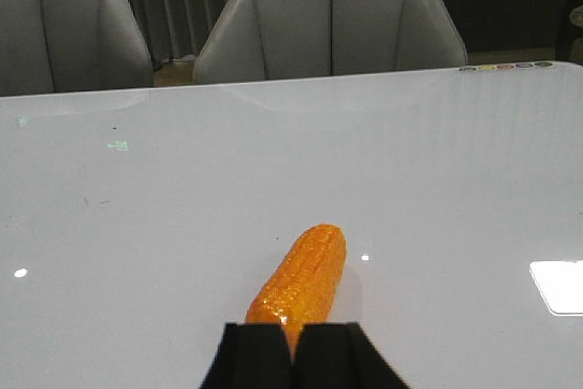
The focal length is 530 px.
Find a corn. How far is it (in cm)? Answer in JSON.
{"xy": [295, 298], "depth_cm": 31.7}
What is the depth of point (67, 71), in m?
1.139
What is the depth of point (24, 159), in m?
0.650
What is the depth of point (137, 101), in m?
0.807
